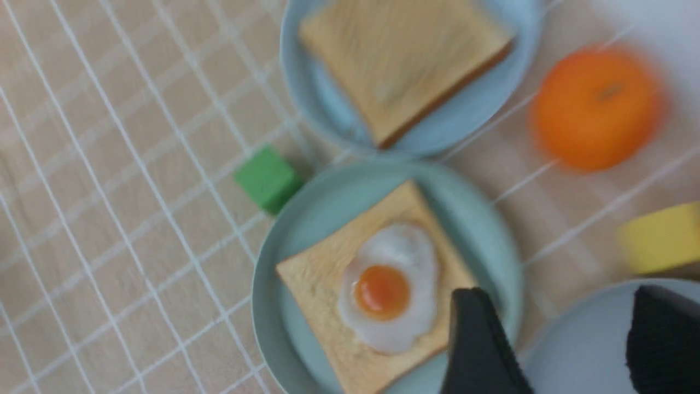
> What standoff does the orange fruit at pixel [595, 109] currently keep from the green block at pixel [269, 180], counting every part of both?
16.4 centimetres.
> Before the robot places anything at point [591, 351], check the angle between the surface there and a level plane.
3°.
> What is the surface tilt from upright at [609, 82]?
88°.
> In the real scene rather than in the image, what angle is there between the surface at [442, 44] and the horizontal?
36°.
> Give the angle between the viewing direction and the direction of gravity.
15°.
